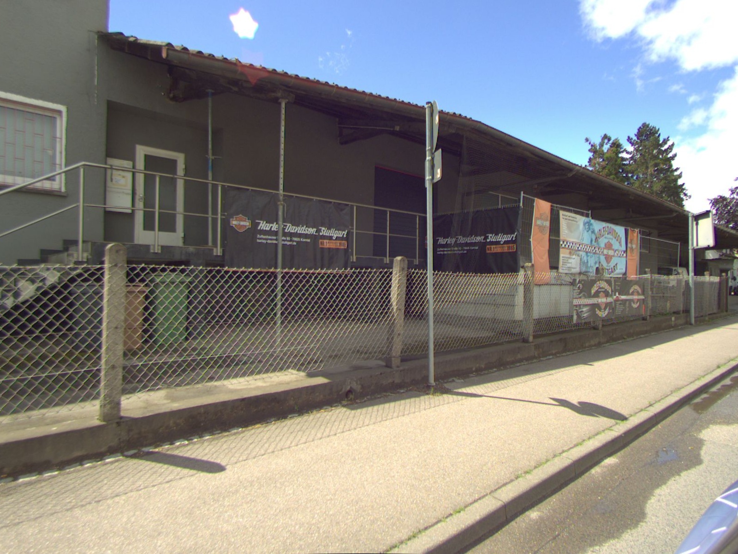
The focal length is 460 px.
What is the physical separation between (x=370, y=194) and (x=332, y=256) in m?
3.45

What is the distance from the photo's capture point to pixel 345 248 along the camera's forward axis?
38.1ft

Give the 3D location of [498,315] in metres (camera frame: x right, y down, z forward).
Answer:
(2.73, 0.78, 9.70)

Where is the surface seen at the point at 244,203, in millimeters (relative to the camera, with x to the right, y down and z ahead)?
(-2170, -1233, 7932)

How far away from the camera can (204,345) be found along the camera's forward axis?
6.87 m

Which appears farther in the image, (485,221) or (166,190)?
(166,190)

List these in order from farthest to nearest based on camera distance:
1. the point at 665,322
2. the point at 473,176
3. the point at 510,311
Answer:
the point at 473,176
the point at 665,322
the point at 510,311

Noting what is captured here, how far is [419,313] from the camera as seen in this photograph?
12295 mm

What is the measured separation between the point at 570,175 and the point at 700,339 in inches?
249

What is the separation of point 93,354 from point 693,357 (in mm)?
9611

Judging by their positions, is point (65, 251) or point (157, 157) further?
point (157, 157)

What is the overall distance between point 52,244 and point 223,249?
272 cm

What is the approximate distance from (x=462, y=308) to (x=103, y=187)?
753 cm

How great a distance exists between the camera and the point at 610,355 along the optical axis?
7.93 meters

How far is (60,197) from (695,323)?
52.4 ft

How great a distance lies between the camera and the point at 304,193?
878 cm

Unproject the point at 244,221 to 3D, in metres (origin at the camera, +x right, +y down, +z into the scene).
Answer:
(-2.17, -0.94, 7.94)

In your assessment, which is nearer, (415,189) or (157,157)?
(157,157)

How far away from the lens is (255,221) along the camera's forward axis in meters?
8.06

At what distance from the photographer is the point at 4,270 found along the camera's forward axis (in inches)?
276

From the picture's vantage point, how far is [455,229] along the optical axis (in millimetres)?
10272

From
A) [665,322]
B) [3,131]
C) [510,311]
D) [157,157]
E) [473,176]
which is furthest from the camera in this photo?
[473,176]

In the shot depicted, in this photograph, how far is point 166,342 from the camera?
697 centimetres
